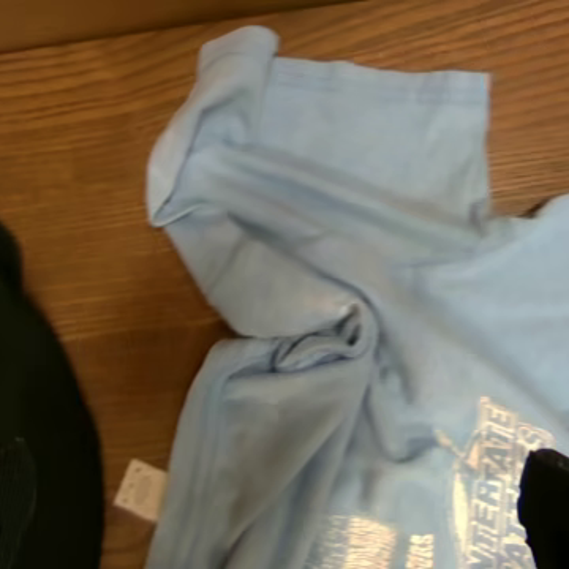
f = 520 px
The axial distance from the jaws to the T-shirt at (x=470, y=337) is 15.6 centimetres.
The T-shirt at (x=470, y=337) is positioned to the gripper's right.
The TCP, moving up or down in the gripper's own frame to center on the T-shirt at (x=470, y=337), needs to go 6.8 centimetres down.
